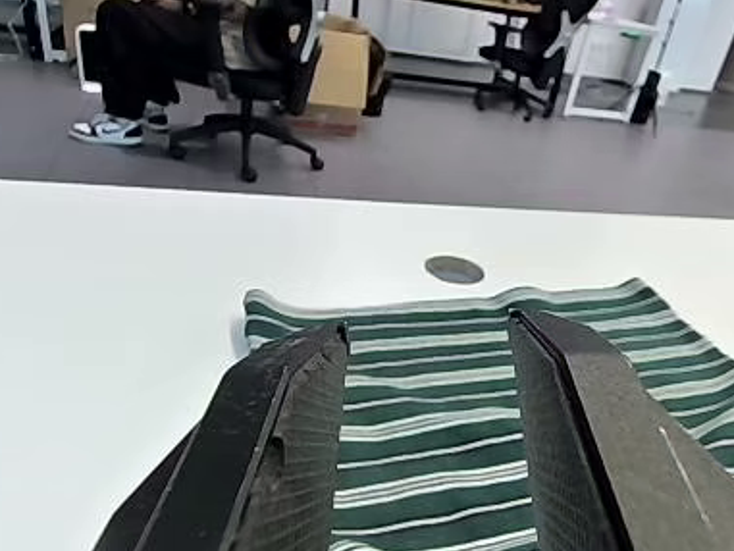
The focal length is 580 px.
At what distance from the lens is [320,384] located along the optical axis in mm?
81

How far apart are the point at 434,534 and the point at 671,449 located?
0.708 ft

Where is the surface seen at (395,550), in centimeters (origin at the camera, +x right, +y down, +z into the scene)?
(1.2, 11.8, 24.3)

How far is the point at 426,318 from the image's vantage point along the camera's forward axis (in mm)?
424

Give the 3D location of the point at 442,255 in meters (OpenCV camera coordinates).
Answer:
(0.068, -0.018, 0.524)

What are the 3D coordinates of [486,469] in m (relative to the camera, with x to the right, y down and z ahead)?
(0.062, 0.100, 0.293)

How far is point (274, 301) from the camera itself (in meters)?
0.41

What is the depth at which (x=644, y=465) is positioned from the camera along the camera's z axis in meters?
0.06

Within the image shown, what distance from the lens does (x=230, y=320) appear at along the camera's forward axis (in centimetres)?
39.5

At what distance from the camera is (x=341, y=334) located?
3.80 inches

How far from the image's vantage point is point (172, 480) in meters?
0.06

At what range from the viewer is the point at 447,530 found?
25.6 centimetres

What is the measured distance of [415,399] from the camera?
0.34m

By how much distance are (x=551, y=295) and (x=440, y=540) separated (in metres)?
0.28
